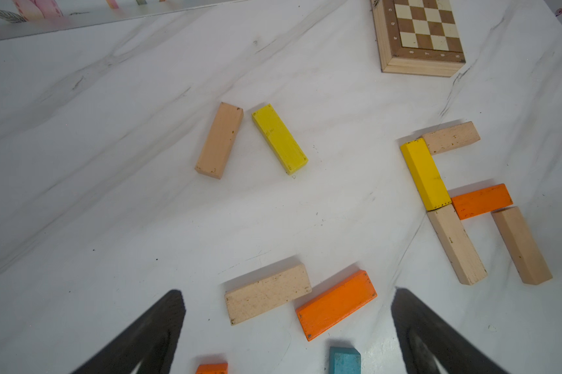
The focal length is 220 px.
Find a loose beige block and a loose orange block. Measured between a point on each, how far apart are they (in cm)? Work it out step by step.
Loose beige block: at (267, 294), depth: about 23.0 cm
Loose orange block: at (337, 304), depth: about 23.6 cm
Offset in the image plane: about 7.6 cm
Depth offset = 23.6 - 23.0 = 0.6 cm
Total distance = sqrt(offset in the image plane^2 + depth offset^2) = sqrt(7.6^2 + 0.6^2) = 7.6 cm
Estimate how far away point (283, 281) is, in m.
0.235
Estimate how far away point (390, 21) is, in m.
0.331
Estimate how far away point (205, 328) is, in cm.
22.7
